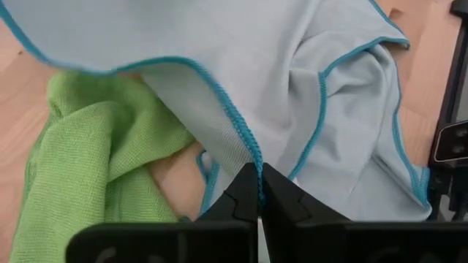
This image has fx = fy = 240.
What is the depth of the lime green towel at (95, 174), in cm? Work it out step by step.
True size ~ 10.7 cm
Endpoints: (28, 162), (155, 186)
Apparent size = sqrt((155 - 28)**2 + (186 - 162)**2) = 129 px
Distance from the camera = focal length * true size / apparent size = 240 * 10.7 / 129 = 19.9 cm
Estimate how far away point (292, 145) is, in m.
0.208
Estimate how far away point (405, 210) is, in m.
0.213
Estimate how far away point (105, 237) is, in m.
0.035
